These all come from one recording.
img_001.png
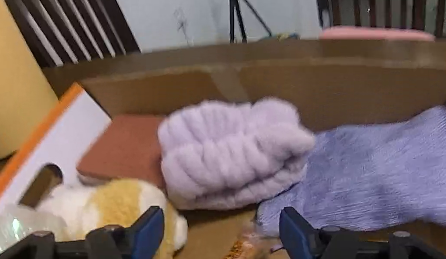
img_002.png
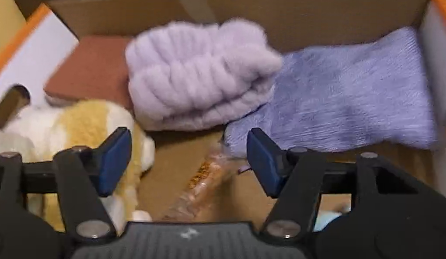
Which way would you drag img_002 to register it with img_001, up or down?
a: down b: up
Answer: a
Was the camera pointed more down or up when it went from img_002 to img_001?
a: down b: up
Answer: b
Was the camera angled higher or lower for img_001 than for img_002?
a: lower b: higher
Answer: b
